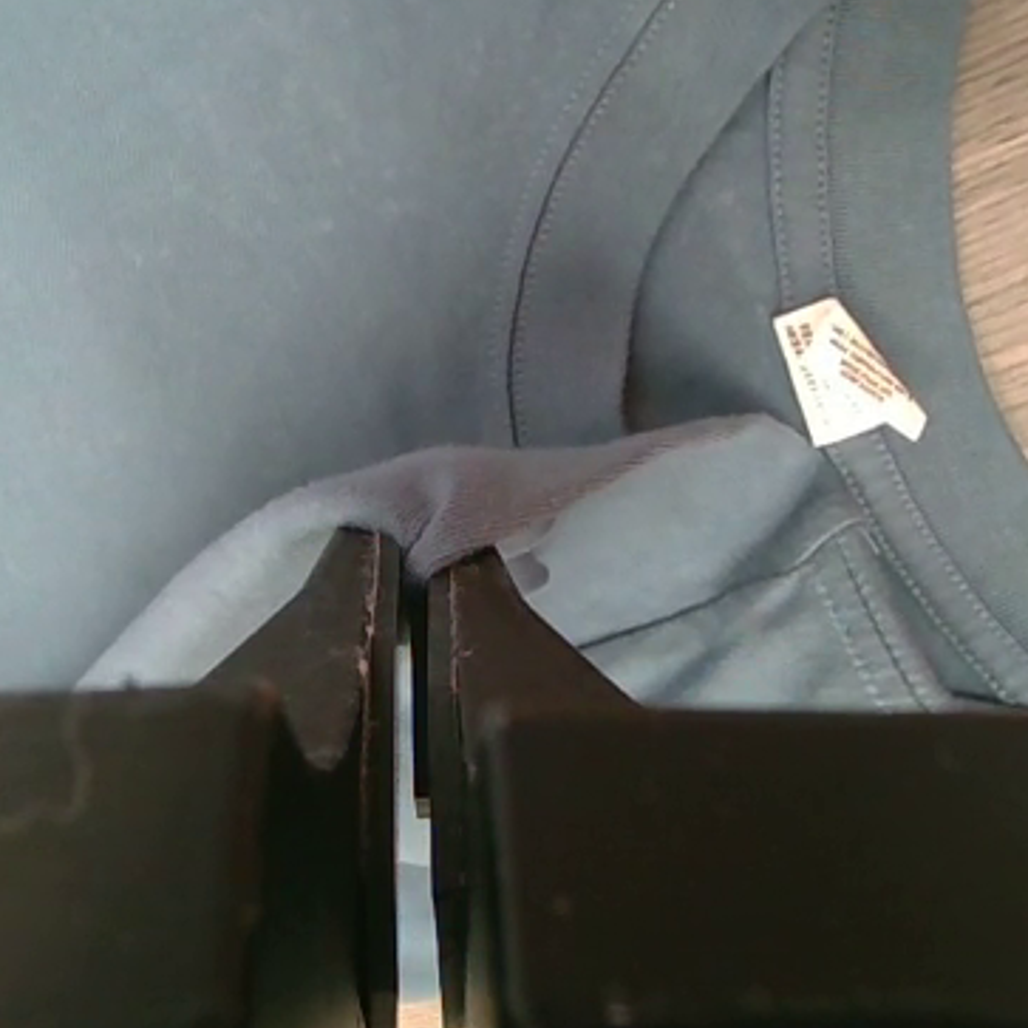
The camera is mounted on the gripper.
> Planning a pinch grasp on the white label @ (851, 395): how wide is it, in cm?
roughly 1.7 centimetres
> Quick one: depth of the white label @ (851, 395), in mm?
About 215 millimetres from the camera.
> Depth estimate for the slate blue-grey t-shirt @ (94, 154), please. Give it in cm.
That's 26.2 centimetres.
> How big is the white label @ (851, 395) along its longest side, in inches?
1.0 inches.
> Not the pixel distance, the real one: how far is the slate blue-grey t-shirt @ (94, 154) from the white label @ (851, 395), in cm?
Roughly 17.8 centimetres.
